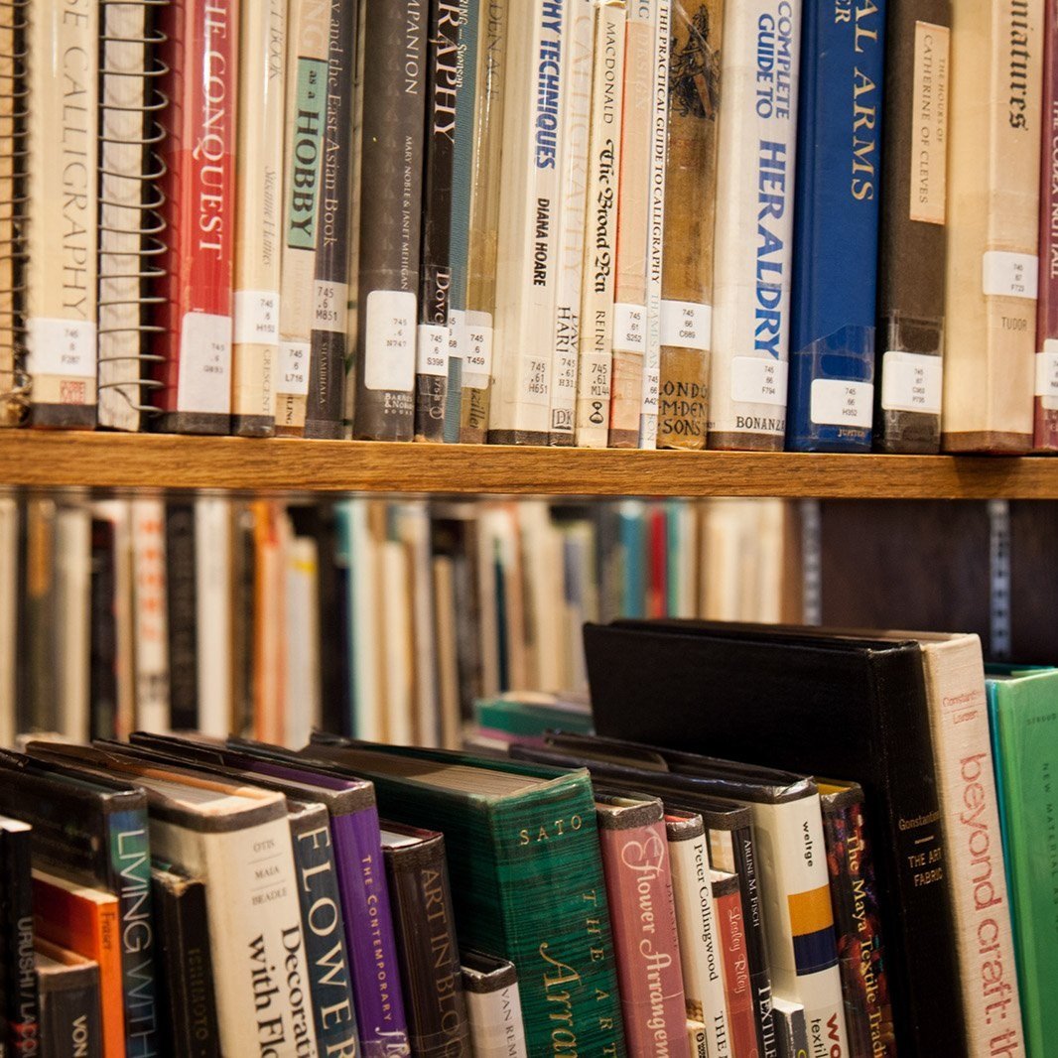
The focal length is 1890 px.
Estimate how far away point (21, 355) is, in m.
0.83
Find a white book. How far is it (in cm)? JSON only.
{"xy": [149, 614], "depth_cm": 164.0}
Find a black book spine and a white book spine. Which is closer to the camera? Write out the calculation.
Black book spine: at (182, 615), depth ≈ 165.5 cm
White book spine: at (801, 914), depth ≈ 96.2 cm
Compare the depths: 96.2 < 165.5
Closer: white book spine
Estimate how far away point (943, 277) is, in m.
1.01
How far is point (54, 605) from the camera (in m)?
1.61
